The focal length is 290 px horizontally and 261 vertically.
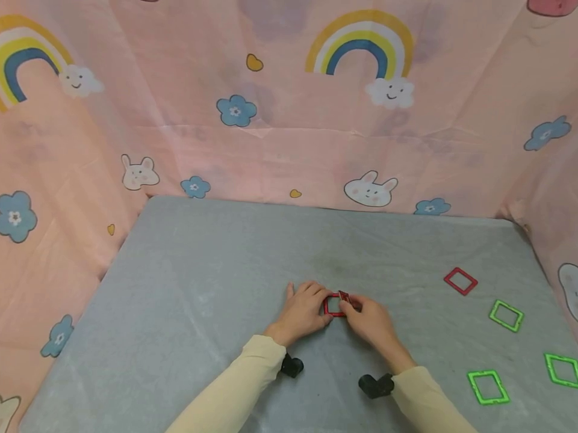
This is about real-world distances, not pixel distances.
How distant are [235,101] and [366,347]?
609mm

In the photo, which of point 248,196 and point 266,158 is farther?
point 248,196

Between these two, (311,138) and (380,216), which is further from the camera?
(380,216)

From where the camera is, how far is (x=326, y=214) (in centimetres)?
77.4

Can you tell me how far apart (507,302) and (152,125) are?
2.964ft

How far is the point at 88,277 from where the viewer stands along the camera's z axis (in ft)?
2.042

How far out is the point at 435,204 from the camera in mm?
742

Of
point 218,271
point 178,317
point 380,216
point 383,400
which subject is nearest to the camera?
point 383,400

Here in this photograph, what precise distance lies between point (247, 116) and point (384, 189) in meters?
0.378

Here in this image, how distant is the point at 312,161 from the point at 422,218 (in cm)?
34.2

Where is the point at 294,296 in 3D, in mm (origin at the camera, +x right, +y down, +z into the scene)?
(12, 177, 577)

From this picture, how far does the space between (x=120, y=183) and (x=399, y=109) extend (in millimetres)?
661

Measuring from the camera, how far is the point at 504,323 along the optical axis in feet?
1.950

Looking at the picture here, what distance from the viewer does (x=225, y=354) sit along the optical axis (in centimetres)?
56.8

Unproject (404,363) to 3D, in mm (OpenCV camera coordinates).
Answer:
(172, 243, 434)

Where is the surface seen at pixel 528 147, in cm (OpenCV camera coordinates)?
(48.0, -15.2, 58.3)

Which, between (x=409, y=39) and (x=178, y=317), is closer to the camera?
(x=409, y=39)

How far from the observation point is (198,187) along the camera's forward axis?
79.8cm

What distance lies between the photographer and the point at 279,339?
19.20 inches

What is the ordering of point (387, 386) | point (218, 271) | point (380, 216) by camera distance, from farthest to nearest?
point (380, 216) > point (218, 271) > point (387, 386)

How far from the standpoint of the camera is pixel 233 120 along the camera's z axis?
640mm

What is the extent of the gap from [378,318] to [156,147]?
65.7cm

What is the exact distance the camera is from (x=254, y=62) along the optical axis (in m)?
0.540
